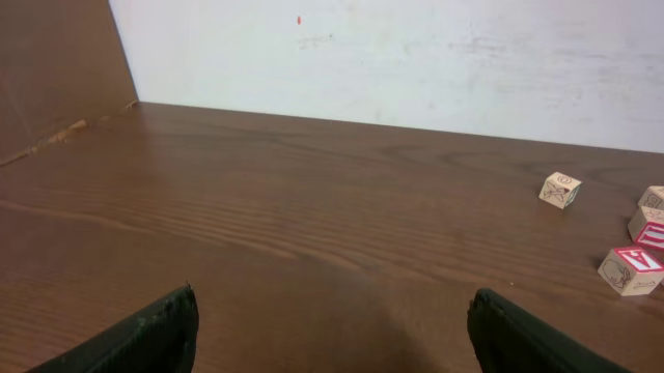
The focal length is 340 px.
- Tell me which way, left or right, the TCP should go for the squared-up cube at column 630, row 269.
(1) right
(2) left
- (1)
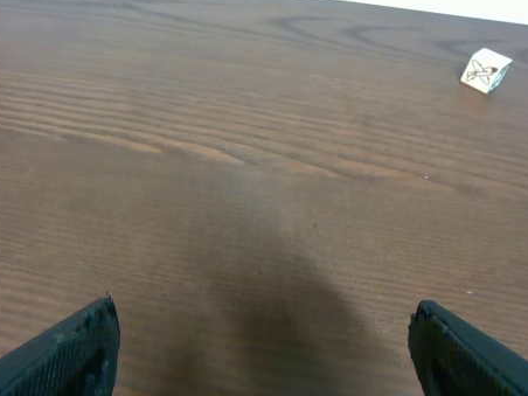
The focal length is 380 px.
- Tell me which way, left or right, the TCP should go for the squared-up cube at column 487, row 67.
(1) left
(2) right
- (2)
